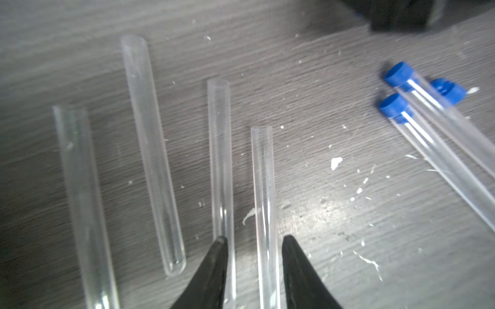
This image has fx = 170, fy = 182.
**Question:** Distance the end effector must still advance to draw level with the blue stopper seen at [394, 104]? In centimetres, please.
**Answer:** 6.7

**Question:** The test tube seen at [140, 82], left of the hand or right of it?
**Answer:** left

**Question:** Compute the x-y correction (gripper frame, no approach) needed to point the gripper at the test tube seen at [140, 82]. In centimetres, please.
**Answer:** left: 7.8, up: 7.3

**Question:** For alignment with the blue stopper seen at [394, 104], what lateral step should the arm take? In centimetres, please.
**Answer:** right: 10.8

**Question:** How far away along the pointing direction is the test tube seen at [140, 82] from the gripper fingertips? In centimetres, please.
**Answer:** 6.8

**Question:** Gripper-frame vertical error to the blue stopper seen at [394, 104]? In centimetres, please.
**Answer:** up: 5.8

